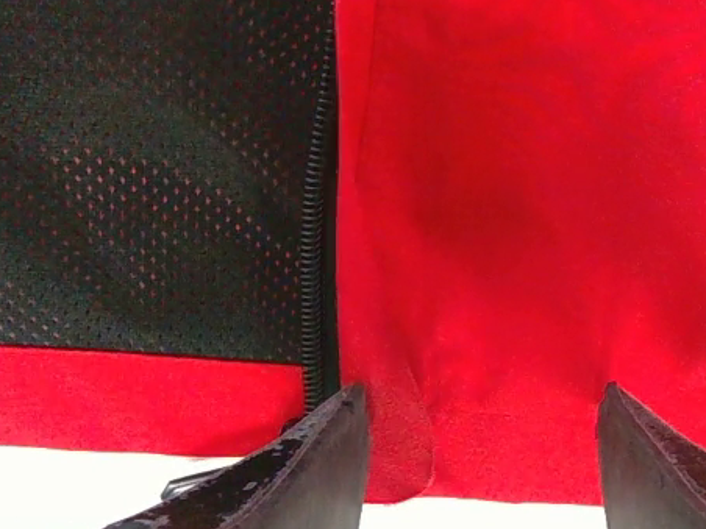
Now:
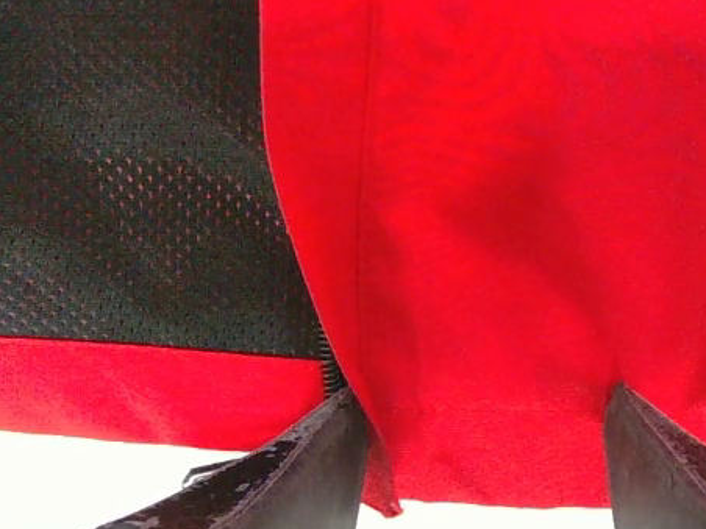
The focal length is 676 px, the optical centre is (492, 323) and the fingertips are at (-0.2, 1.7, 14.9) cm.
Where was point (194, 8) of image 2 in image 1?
[179, 9]
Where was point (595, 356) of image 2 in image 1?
[570, 361]
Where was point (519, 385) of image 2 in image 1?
[498, 385]
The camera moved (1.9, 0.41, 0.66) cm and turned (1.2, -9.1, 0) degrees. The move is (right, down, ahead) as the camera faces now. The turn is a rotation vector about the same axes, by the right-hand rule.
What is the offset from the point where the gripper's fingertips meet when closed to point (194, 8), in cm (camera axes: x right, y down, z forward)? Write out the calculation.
In image 1: (179, 9)
Lens distortion: small
With the camera's turn undone = (179, 9) rotated by (-1.2, 9.1, 0) degrees = (304, 43)
Disparity in x = 304 - 194 = 110 px
Pixels from centre = 304 - 492 = -188 px
Depth = (focal length · move right - pixels from centre · move ahead) / disparity = (676 · 1.9 - (-188) · 0.66) / 110 = (1284.4 - (-124.08)) / 110 = 1408.48 / 110 = 12.8 cm
Right of the camera = (x - centre x) · depth / focal length = (194 - 492) · 12.8 / 676 = -5.6 cm
Down from the camera = (y - centre y) · depth / focal length = (8 - 323) · 12.8 / 676 = -6.0 cm
From the fingertips = (right, down, depth) - fingertips = (-5.6, -6.0, 12.8) - (-0.2, 1.7, 14.9) = (-5.4, -7.7, -2.1) cm
Is that point where the fingertips would close? no
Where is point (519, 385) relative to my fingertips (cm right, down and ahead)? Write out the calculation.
In image 1: (498, 385)
Lens distortion: small
With the camera's turn undone = (498, 385) rotated by (-1.2, 9.1, 0) degrees = (607, 400)
Disparity in x = 607 - 519 = 88 px
Pixels from centre = 607 - 492 = 115 px
Depth = (focal length · move right - pixels from centre · move ahead) / disparity = (676 · 1.9 - 115 · 0.66) / 88 = (1284.4 - 75.9) / 88 = 1208.5 / 88 = 13.7 cm
Right of the camera = (x - centre x) · depth / focal length = (519 - 492) · 13.7 / 676 = 0.5 cm
Down from the camera = (y - centre y) · depth / focal length = (385 - 323) · 13.7 / 676 = 1.3 cm
From the fingertips = (right, down, depth) - fingertips = (0.5, 1.3, 13.7) - (-0.2, 1.7, 14.9) = (0.7, -0.4, -1.2) cm
Is that point where the fingertips would close? maybe
